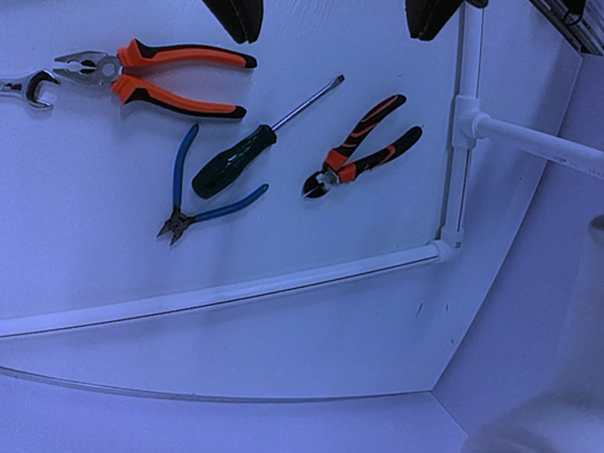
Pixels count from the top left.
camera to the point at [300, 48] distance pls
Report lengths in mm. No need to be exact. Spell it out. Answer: Three hundred sixty-eight millimetres
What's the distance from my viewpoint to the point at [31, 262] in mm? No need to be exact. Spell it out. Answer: Three hundred fifty-six millimetres
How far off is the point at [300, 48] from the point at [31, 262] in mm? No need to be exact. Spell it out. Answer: Three hundred seventy-four millimetres
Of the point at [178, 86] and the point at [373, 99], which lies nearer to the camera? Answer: The point at [178, 86]
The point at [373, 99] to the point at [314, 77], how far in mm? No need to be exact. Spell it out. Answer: Seventy-eight millimetres
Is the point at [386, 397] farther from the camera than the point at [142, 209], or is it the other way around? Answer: The point at [386, 397]
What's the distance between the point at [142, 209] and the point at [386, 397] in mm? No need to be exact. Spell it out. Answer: Five hundred forty-six millimetres
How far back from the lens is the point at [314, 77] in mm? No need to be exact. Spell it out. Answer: Three hundred eighty-six millimetres
